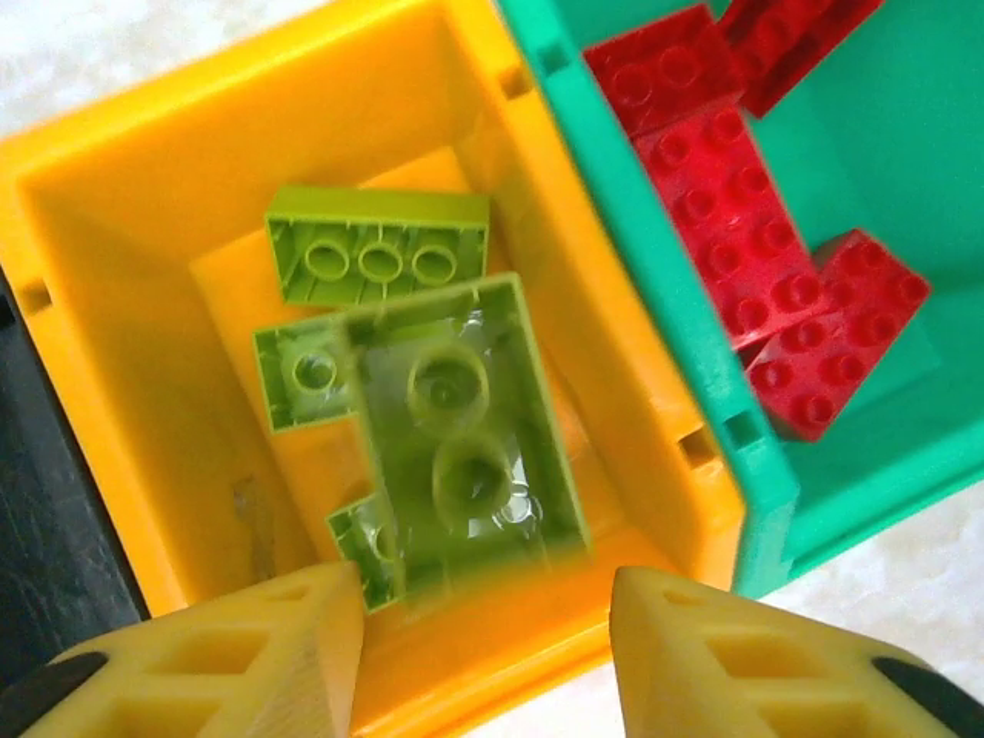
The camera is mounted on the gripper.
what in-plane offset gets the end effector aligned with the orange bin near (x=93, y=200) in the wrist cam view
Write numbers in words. Left: nine centimetres, up: five centimetres
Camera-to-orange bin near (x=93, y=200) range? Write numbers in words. Fourteen centimetres
